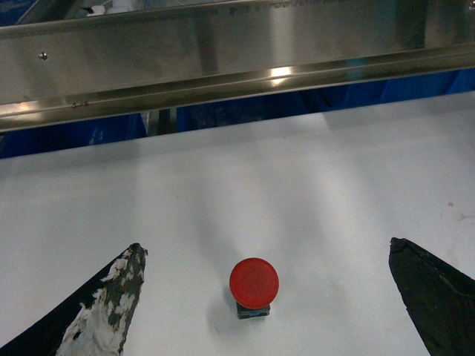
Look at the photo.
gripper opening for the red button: 3.8 cm
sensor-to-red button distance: 22.6 cm
